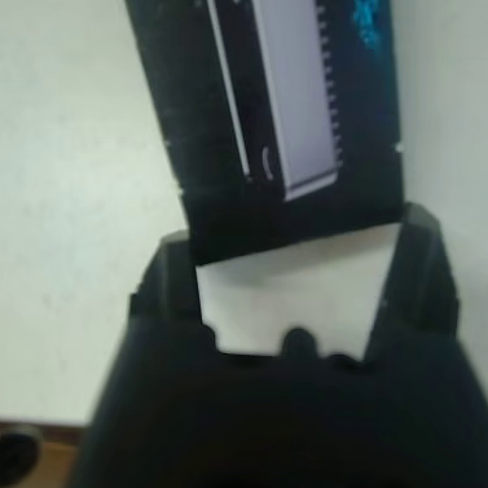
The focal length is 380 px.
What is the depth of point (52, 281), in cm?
13.2
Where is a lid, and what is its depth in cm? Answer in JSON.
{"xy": [285, 89], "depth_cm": 9.1}
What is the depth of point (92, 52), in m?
0.13
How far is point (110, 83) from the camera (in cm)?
12.7
